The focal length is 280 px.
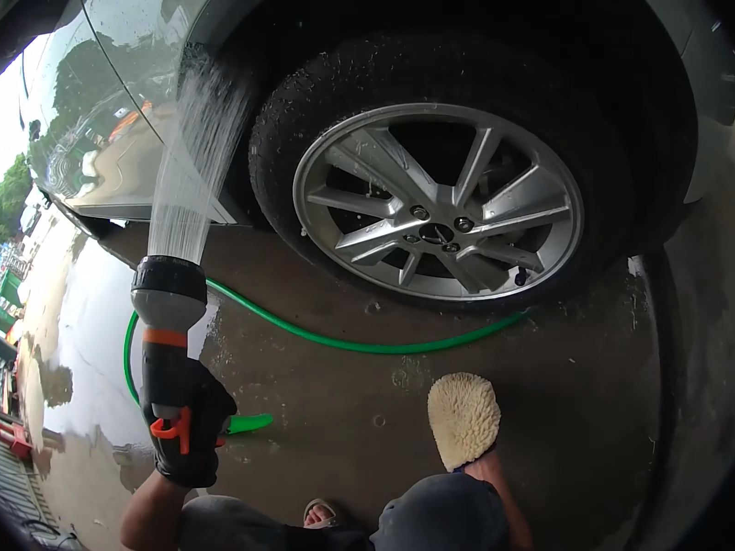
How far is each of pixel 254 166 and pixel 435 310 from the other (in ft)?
1.699

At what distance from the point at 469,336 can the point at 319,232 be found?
41.9cm

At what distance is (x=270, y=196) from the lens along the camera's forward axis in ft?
1.385

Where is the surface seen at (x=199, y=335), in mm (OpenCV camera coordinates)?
(-558, 210, 813)

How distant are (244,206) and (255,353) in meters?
0.443

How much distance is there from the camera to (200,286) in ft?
0.550

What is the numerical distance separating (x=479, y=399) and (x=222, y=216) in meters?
0.652

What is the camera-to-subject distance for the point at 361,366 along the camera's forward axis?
678 mm

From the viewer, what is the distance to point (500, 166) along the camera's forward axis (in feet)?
1.137

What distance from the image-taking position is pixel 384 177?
0.362 m

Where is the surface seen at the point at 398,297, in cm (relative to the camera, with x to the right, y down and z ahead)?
(8.2, 5.7, 73.6)

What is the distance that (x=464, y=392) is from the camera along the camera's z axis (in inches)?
20.02

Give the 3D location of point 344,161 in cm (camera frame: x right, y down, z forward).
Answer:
(-2.9, -15.0, 35.0)

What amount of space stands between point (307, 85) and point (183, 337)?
259 mm

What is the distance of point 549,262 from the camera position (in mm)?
418

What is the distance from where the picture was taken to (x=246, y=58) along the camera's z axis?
0.754 ft

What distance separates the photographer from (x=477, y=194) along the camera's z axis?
0.380 m
